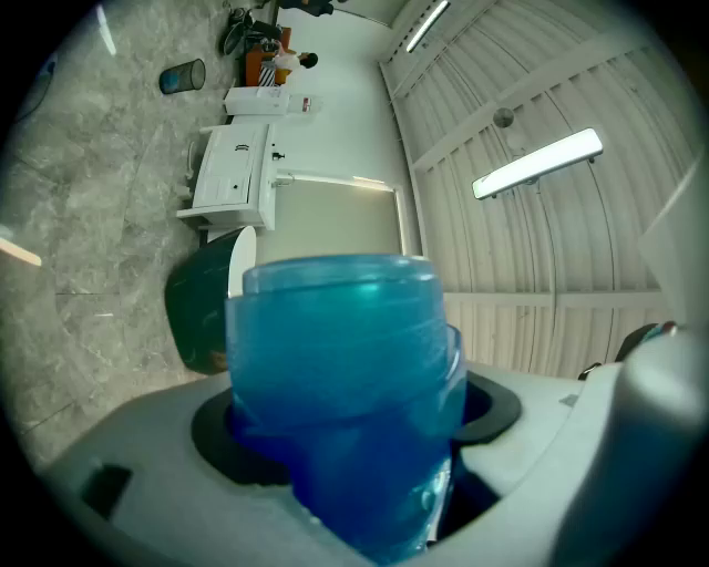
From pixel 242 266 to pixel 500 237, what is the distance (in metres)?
2.454

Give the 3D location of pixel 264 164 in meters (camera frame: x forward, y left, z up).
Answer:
(1.204, 0.886, 1.067)

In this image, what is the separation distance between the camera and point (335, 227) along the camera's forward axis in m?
2.052

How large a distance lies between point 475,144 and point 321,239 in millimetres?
2221

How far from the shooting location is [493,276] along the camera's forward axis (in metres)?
1.533

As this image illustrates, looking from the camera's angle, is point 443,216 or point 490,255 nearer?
point 490,255

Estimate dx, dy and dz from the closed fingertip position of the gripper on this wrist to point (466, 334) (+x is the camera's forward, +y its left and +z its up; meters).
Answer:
(1.740, -1.324, -0.628)

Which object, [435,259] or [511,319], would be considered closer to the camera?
[511,319]

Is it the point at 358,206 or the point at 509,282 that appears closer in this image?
the point at 509,282

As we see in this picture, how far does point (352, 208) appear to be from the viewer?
2.150 m

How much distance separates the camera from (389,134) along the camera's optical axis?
2.256 m

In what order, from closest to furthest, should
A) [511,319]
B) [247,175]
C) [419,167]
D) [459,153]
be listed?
1. [247,175]
2. [511,319]
3. [459,153]
4. [419,167]

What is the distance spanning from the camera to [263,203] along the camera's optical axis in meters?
1.226

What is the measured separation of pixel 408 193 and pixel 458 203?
2.633 ft

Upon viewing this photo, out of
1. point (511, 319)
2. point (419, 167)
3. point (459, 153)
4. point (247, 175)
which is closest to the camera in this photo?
point (247, 175)

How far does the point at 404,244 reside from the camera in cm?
236.1

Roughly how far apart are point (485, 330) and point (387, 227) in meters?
1.865

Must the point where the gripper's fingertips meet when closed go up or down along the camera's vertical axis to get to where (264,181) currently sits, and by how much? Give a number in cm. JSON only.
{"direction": "up", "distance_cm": 94.2}

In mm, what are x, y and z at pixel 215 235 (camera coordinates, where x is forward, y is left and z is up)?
(1421, 1573, 497)

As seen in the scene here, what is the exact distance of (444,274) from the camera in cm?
213.0

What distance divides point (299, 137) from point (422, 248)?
2294 mm

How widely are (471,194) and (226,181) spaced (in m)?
2.546

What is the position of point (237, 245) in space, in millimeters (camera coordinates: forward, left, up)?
(1015, 885, 258)

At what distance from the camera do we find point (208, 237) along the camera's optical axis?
4.566 ft

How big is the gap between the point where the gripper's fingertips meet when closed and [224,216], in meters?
1.794

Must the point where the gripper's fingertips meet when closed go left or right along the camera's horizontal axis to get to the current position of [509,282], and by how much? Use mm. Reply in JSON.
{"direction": "right", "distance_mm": 1496}

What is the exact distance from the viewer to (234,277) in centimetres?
101.4
